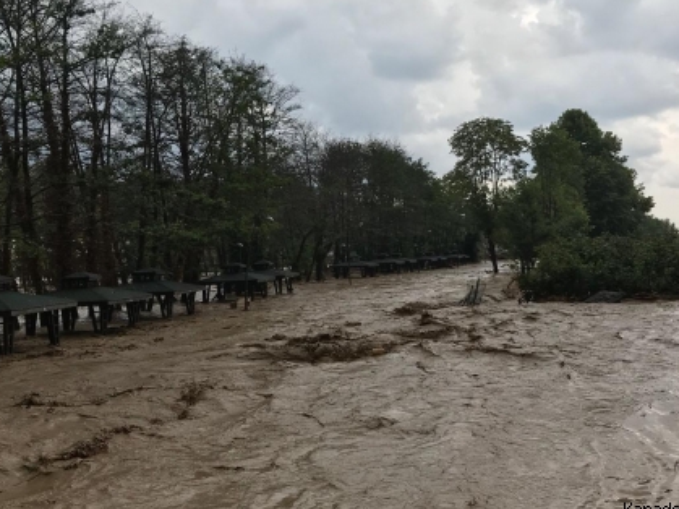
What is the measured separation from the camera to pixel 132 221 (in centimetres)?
3314

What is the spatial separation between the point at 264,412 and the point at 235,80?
107ft

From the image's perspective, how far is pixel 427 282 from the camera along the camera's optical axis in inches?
2063

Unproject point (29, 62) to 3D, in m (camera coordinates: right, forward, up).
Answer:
(-9.67, 22.14, 6.00)

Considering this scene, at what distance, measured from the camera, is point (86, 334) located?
25.0 m

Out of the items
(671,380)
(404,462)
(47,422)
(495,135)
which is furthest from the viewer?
(495,135)

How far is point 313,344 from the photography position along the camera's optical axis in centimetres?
1875

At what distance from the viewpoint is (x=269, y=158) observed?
46976 mm

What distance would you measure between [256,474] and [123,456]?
188 centimetres

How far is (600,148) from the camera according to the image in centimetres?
6920

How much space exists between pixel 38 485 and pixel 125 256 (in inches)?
1441

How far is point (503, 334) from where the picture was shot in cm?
2047

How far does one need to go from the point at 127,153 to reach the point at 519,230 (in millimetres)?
26265

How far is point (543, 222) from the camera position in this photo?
4781 cm

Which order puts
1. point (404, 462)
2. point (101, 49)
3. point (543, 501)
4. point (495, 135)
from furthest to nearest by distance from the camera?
point (495, 135) > point (101, 49) > point (404, 462) > point (543, 501)

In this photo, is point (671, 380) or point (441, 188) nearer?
point (671, 380)

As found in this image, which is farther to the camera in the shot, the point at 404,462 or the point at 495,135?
the point at 495,135

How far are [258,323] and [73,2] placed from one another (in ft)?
46.9

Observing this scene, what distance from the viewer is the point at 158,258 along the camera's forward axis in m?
39.6

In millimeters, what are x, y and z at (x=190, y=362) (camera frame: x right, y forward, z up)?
(-3480, 16756, -2511)

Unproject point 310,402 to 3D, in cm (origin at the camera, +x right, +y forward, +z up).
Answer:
(-49, 1208, -248)

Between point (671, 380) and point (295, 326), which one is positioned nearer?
point (671, 380)

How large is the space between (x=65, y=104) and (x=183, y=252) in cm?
1123
